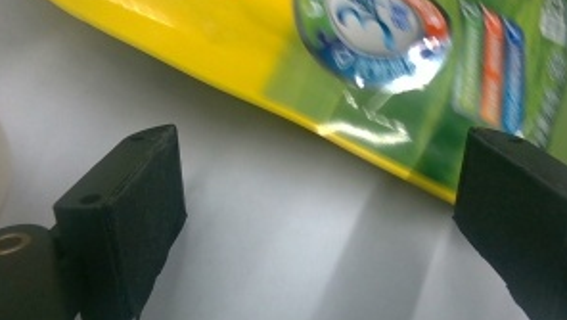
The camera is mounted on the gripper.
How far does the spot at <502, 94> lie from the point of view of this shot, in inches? 3.8 inches.
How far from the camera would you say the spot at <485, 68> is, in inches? Looks like 3.8 inches.
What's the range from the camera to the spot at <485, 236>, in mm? 82 millimeters from the camera.
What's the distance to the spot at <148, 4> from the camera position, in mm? Roughly 89 millimeters.
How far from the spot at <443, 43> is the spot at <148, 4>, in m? It's about 0.067 meters.
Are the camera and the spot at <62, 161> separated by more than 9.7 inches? No.
